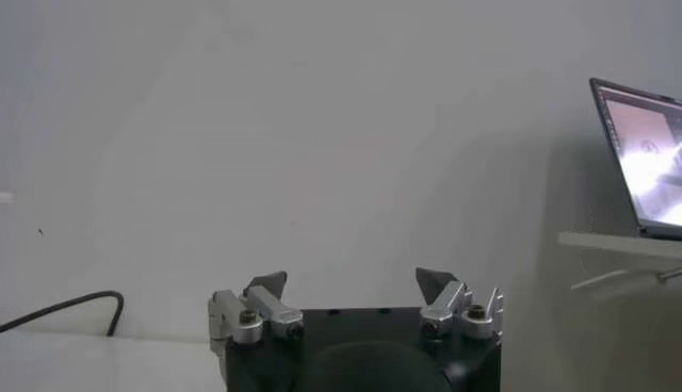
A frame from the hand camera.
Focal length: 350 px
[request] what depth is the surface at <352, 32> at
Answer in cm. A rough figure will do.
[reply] Roughly 53 cm.
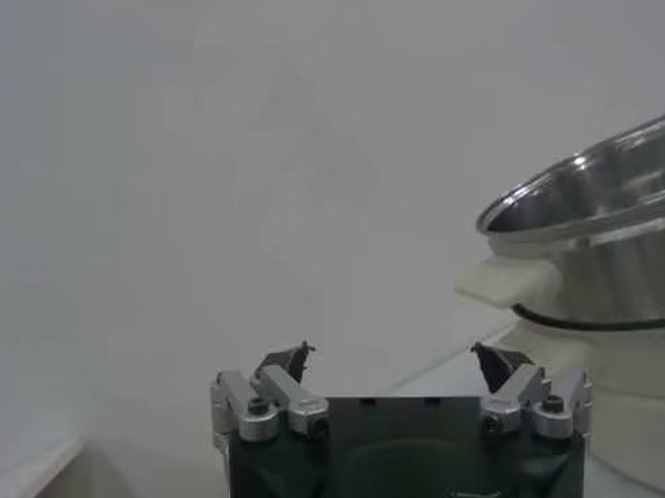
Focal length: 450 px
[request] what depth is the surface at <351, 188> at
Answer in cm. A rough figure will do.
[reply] Roughly 62 cm.
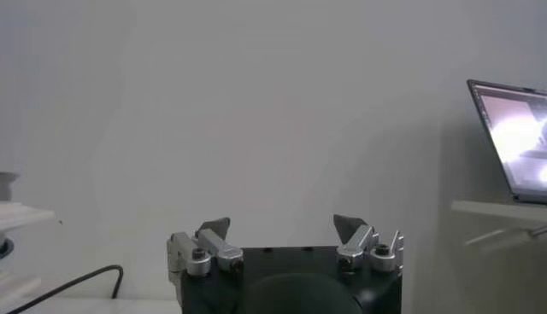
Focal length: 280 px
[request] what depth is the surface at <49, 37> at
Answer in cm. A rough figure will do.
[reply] Roughly 51 cm.
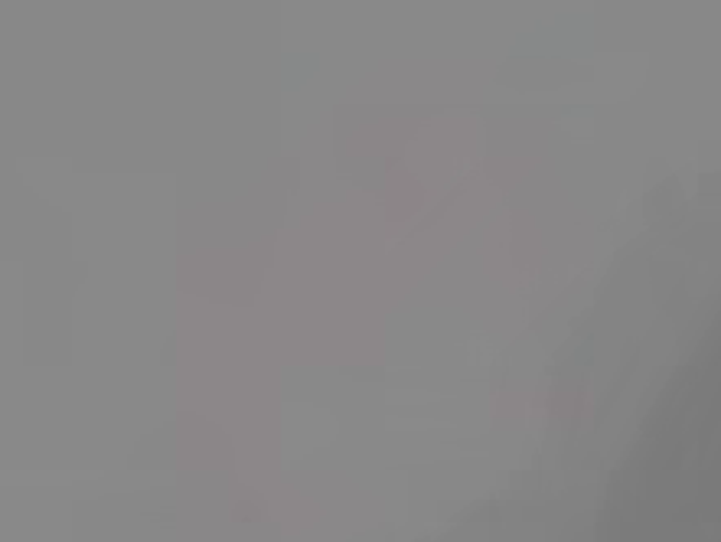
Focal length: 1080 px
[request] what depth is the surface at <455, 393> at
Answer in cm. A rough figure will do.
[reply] Roughly 54 cm.
